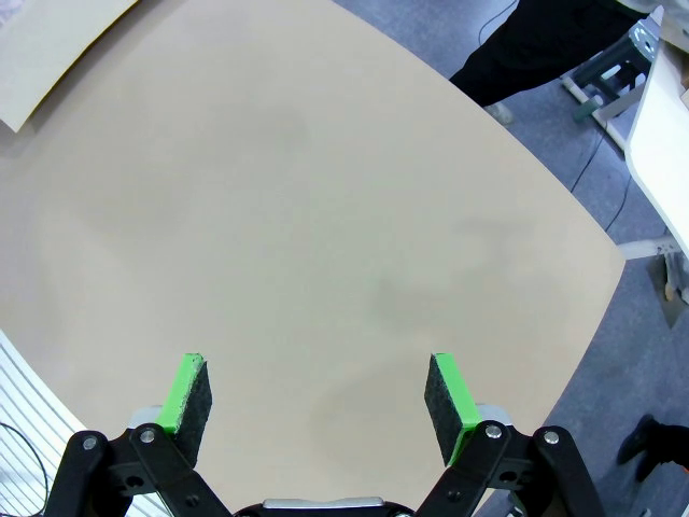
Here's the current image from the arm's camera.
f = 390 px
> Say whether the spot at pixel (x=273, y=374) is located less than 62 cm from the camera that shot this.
yes
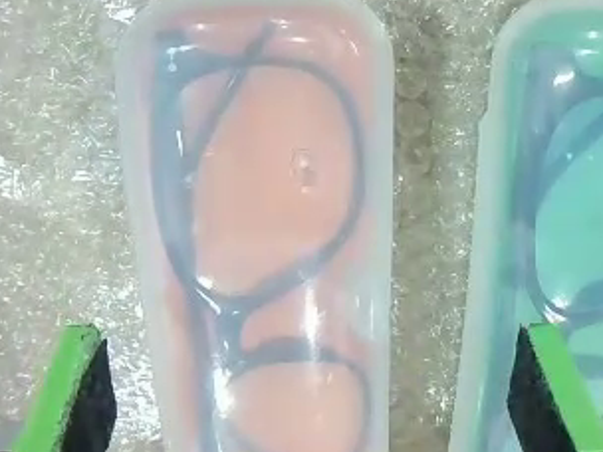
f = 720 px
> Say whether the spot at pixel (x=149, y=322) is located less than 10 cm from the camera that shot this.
no
